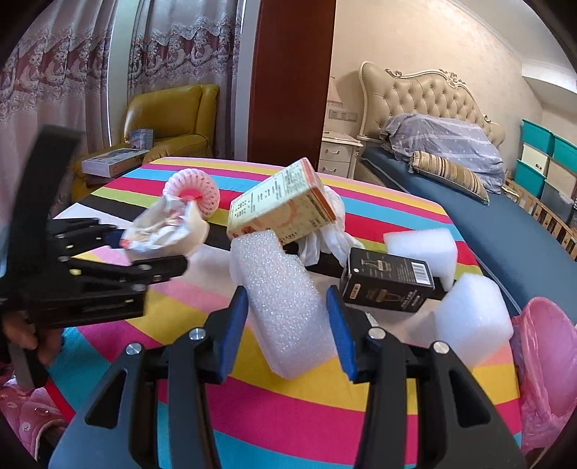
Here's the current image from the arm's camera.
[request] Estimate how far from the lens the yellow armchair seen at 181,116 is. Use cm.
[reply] About 131.1 centimeters.
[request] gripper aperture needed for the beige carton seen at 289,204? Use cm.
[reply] About 6.9 centimeters.
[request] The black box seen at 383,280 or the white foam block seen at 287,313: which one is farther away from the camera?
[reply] The black box.
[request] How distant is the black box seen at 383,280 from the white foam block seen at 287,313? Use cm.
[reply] About 9.9 centimeters.
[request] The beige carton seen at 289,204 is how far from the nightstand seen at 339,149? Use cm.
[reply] About 155.2 centimeters.
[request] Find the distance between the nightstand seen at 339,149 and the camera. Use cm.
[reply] About 156.1 centimeters.
